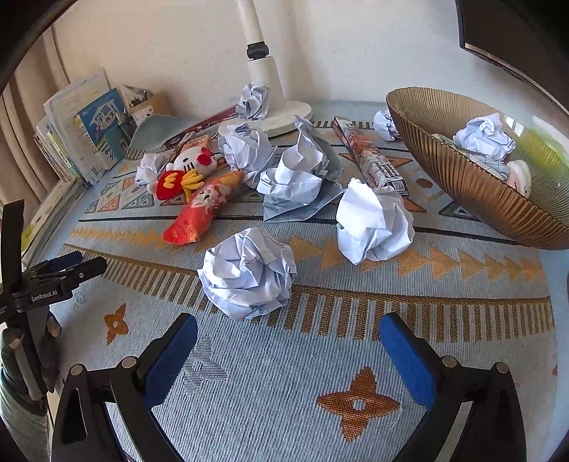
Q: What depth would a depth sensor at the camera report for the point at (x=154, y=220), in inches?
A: The point at (x=154, y=220) sits about 8.6 in away.
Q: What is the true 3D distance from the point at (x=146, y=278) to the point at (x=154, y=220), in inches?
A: roughly 3.2 in
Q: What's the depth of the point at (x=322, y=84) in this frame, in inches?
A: 12.6 in.
